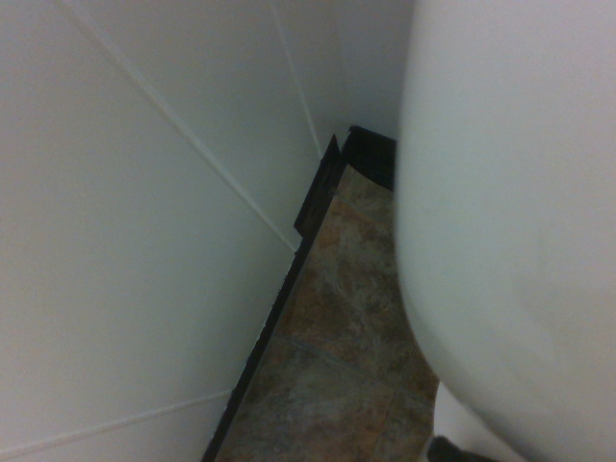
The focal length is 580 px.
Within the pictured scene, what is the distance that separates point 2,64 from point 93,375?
0.662 ft

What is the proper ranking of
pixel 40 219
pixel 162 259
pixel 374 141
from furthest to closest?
pixel 374 141 → pixel 162 259 → pixel 40 219

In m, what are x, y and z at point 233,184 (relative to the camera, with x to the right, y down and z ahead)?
(-0.056, -0.030, 0.432)

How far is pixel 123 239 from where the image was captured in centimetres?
31.8

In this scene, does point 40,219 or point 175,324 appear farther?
point 175,324

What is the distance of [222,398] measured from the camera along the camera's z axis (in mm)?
636

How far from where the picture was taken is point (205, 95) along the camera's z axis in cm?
34.4

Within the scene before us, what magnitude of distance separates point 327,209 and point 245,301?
0.219 metres

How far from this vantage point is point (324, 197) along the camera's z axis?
713 mm

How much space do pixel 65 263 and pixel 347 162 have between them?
20.08 inches

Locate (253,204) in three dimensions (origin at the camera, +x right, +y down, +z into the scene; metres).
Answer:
(-0.047, -0.017, 0.487)

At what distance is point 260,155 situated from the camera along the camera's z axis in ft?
1.514

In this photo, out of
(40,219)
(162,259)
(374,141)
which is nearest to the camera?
(40,219)

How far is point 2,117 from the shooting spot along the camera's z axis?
0.212 metres

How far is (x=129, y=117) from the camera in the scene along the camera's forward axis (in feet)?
0.931

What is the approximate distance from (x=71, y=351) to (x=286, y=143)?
0.261m

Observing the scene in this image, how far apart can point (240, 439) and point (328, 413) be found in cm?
11.7

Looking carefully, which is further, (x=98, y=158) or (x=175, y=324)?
(x=175, y=324)

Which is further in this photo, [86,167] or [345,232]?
[345,232]

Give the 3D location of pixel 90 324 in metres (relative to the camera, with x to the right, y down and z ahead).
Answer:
(-0.119, 0.054, 0.320)

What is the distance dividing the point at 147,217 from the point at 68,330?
0.074 meters

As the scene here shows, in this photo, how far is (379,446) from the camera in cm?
73.1

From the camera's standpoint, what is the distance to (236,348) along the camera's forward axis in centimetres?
60.9
